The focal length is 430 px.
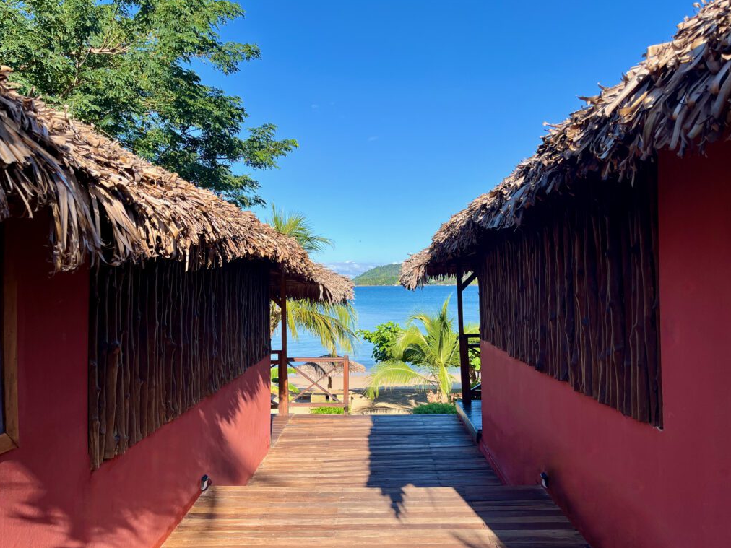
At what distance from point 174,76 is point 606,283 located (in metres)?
9.59

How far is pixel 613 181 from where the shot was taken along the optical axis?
87.2 inches

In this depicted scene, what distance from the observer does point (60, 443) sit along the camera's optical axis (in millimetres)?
1819

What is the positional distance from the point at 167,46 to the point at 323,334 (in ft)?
24.3

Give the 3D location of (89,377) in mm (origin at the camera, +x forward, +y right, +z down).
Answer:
(2033, -1298, 491)

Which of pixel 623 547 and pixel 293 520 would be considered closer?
pixel 623 547

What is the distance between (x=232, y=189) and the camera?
11030mm

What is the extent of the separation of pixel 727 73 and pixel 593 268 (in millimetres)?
1488

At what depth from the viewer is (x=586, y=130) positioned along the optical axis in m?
1.77

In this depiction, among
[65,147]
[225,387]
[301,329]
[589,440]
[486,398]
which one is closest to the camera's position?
[65,147]

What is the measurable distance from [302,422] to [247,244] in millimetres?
4367

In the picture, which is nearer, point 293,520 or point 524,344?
point 293,520

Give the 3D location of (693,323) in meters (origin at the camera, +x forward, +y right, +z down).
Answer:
(1.71, 1.30, 0.20)

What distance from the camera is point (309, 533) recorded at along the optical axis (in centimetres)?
270

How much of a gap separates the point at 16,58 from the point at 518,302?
7.99 metres

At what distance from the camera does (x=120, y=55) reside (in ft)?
27.2

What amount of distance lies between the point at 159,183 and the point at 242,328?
2.76 meters

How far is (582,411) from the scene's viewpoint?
2.70m

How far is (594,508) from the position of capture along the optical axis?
252 centimetres

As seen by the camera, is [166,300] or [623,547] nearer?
[623,547]

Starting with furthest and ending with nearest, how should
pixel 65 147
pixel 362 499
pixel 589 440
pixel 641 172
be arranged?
pixel 362 499 → pixel 589 440 → pixel 641 172 → pixel 65 147

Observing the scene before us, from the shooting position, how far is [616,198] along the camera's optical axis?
7.38 ft

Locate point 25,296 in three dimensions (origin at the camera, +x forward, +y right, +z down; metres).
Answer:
(1.63, -1.28, 0.09)
